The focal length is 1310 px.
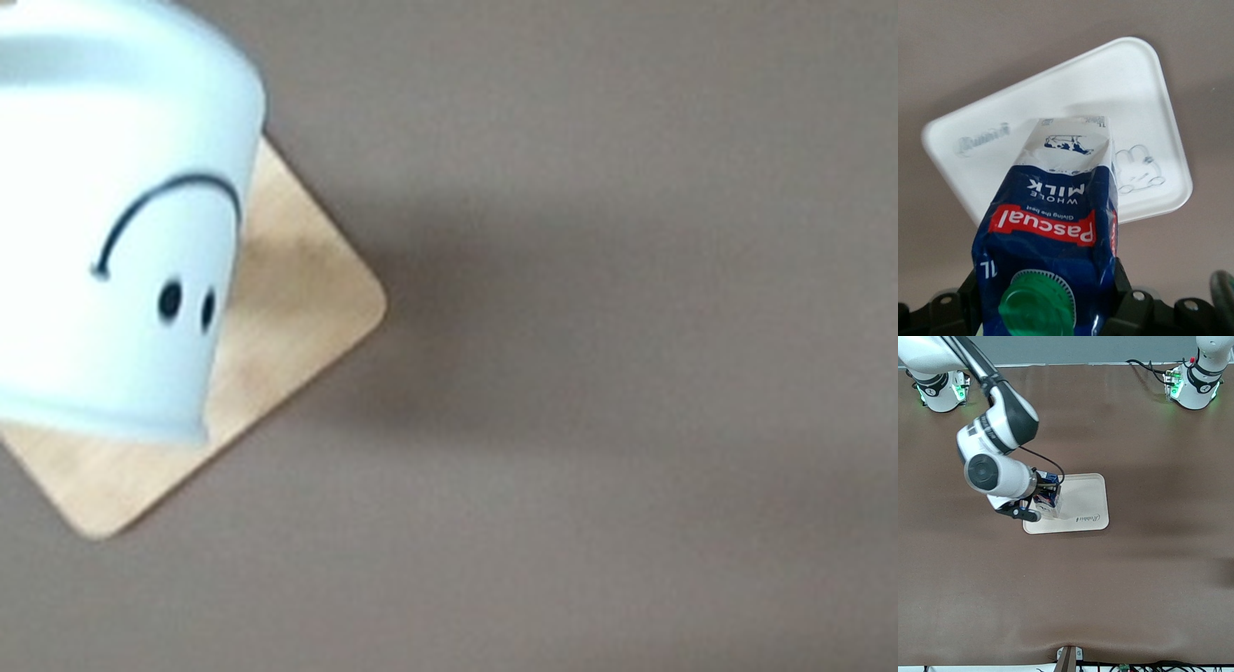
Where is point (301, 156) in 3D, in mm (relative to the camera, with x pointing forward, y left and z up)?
(561, 60, 72)

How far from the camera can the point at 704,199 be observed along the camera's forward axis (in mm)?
546

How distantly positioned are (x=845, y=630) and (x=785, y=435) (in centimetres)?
8.7

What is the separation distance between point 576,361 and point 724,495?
0.276 ft

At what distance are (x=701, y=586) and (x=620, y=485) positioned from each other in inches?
2.16

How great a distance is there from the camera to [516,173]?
0.55 metres

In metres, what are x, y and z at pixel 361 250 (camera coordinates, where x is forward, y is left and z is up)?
(0.557, 0.035, 0.034)

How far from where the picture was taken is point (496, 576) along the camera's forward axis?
0.54 m

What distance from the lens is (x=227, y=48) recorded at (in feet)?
0.95

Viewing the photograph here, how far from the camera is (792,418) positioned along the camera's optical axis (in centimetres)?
53.7

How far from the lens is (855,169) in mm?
542

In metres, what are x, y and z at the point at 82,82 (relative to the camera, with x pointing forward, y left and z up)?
(0.266, 0.070, 0.048)

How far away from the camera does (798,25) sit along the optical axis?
1.796 feet

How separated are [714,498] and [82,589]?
0.27 metres

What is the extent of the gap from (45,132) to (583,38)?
33.0 cm

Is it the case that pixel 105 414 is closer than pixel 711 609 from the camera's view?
Yes

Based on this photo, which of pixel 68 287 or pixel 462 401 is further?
pixel 462 401

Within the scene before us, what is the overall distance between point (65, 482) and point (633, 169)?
268 millimetres

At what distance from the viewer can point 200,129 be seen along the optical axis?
0.28m

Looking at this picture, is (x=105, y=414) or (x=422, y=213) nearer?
(x=105, y=414)

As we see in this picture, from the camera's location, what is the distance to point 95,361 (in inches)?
10.63
